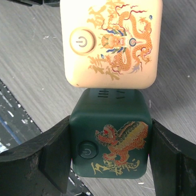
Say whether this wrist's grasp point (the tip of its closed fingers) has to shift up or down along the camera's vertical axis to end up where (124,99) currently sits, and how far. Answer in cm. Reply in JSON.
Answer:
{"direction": "up", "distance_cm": 1.9}

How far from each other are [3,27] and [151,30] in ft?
0.747

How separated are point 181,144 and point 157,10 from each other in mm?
69

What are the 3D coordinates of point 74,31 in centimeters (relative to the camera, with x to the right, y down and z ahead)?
(-1.2, -3.5, 9.6)

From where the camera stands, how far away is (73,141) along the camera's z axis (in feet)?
0.397

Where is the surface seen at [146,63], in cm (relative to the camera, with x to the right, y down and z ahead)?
(2.8, -1.9, 9.8)

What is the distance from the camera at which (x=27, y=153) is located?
0.258ft

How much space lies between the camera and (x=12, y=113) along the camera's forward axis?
30.4 cm

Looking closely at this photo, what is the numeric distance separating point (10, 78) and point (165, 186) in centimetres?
26.4

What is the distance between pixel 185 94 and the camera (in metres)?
0.177

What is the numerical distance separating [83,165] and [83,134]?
26 millimetres

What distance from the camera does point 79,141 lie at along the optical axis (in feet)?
0.393

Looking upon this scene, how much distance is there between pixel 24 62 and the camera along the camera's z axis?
255mm

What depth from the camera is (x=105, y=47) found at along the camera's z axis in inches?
3.83

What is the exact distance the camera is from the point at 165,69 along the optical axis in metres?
0.178

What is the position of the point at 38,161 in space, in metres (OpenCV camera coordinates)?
(-0.027, 0.029, 0.083)

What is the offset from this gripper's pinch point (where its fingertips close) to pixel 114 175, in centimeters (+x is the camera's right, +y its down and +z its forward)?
(0.1, 3.6, -2.2)

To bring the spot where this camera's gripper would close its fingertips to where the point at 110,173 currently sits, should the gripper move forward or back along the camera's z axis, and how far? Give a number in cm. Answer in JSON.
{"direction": "back", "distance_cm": 2.3}

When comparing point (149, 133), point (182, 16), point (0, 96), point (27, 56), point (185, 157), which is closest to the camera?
point (185, 157)

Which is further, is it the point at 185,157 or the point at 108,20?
the point at 108,20

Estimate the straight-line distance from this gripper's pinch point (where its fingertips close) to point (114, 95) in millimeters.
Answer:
27

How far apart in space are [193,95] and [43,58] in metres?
0.188

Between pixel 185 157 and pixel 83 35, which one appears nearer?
pixel 185 157

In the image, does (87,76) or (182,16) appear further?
(182,16)

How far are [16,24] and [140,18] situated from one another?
0.201 meters

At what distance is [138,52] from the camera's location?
0.096 meters

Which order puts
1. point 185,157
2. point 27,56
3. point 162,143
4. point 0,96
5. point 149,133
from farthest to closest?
point 0,96, point 27,56, point 149,133, point 162,143, point 185,157
